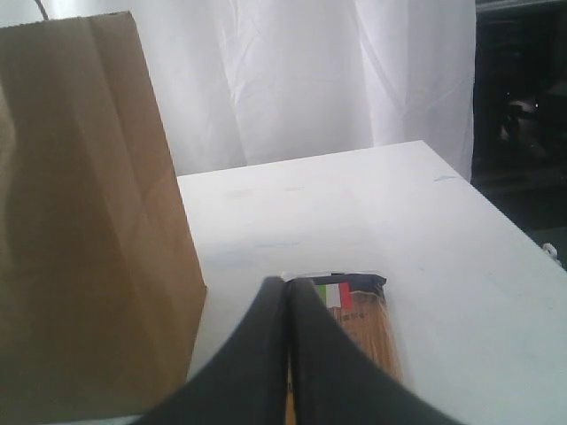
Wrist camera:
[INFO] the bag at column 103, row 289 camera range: 26.5 centimetres
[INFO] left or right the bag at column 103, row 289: left
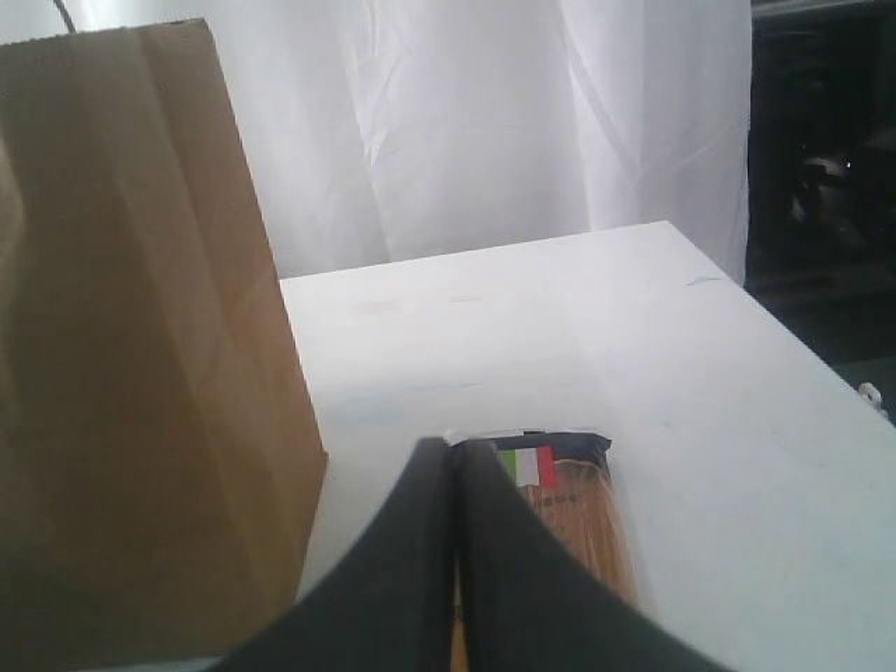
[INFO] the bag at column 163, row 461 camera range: 26.4 centimetres
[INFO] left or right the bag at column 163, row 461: left
